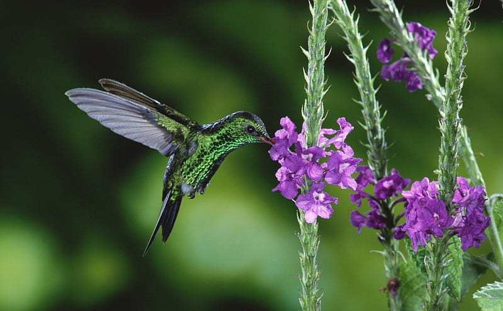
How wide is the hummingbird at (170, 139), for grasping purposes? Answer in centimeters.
About 6.0 centimeters
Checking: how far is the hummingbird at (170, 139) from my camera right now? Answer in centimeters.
About 30.8 centimeters
